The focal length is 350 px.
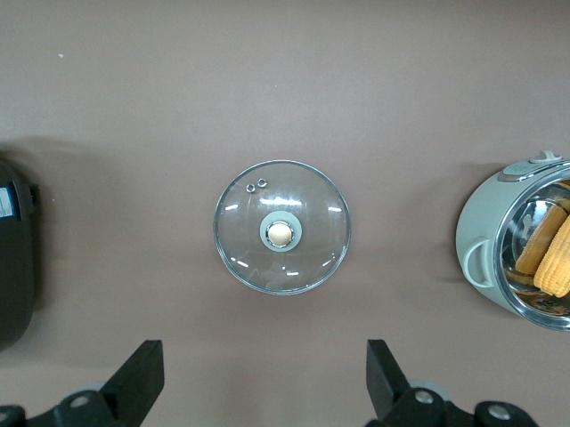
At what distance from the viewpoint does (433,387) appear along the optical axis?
0.645 m

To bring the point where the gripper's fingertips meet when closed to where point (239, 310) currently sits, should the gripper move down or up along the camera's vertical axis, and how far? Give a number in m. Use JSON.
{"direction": "down", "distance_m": 0.107}

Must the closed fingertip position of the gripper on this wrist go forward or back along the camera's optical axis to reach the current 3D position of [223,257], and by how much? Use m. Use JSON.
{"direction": "forward", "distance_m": 0.446}

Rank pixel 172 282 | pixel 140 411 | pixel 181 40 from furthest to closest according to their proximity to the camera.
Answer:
pixel 172 282, pixel 181 40, pixel 140 411

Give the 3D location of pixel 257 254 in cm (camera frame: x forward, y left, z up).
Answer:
(61.6, 5.3, -6.7)

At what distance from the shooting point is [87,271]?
2.049ft

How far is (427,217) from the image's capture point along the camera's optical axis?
1.979 feet

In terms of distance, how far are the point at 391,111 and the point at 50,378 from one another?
0.798 m

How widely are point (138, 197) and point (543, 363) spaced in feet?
2.626

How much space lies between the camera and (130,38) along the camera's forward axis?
568 millimetres

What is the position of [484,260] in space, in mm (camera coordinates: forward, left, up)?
(503, -288, -63)

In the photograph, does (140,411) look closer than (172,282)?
Yes

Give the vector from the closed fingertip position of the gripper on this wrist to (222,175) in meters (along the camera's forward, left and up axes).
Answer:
(0.434, 0.103, 0.134)

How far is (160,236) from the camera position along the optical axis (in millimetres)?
614

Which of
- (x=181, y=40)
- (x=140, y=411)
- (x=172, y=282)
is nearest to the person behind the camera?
(x=140, y=411)

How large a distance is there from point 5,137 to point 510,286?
2.863 feet

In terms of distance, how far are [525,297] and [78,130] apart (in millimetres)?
778

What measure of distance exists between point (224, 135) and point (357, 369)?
49.0 centimetres

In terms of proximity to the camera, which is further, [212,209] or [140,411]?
[212,209]

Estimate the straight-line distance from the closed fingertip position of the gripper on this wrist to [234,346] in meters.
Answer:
0.516

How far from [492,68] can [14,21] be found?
0.794m

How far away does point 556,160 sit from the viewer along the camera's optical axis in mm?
492

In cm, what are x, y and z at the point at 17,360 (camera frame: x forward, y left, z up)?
(65.0, 51.3, -27.2)

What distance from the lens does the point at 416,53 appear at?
56.6cm

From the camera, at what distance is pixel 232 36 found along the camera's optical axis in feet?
1.857

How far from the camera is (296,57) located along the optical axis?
1.867ft
